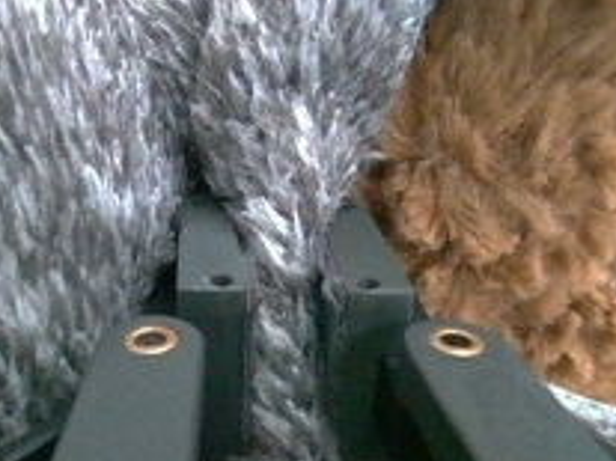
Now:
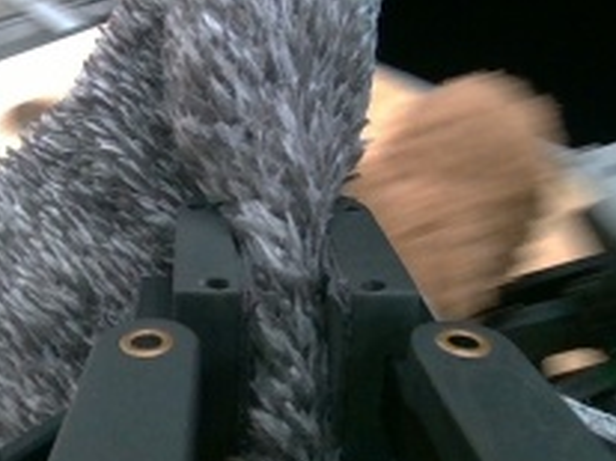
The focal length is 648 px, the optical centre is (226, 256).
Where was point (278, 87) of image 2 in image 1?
moved
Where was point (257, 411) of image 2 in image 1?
moved
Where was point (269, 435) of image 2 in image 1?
moved
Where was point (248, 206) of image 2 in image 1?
moved
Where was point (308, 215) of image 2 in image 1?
moved
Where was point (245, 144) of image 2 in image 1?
moved
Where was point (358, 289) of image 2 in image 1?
on the gripper
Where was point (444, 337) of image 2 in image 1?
on the gripper
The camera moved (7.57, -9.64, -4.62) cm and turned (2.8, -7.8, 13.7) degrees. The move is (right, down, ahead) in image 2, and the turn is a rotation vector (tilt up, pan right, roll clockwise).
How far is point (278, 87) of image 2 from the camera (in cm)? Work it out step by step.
Same point in image 1: it moved, so can't triangulate
Depth ≈ 10.2 cm
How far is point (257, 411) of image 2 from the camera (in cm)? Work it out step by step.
Same point in image 1: it moved, so can't triangulate
Depth ≈ 8.9 cm
